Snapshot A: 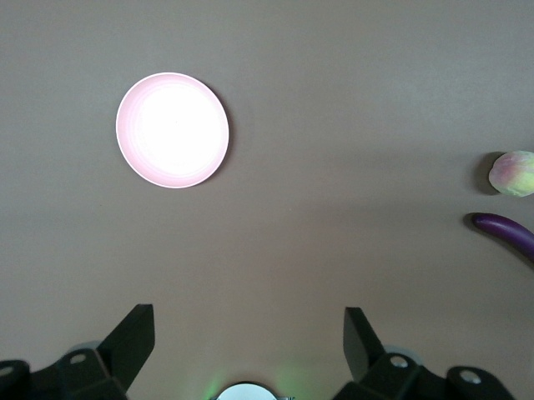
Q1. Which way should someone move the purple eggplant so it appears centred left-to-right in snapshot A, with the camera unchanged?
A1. Left.

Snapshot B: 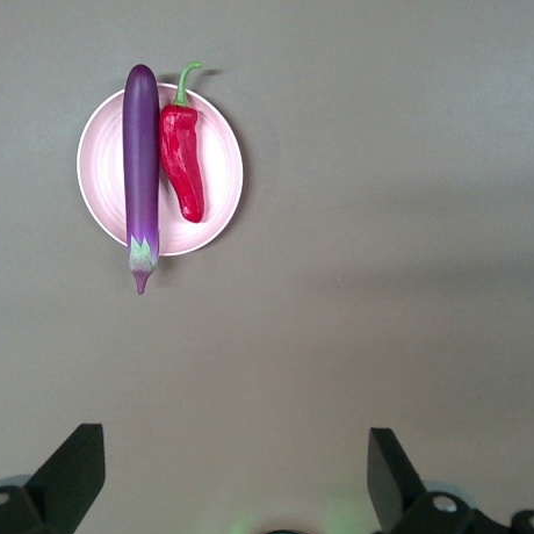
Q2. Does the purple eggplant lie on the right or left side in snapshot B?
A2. Left.

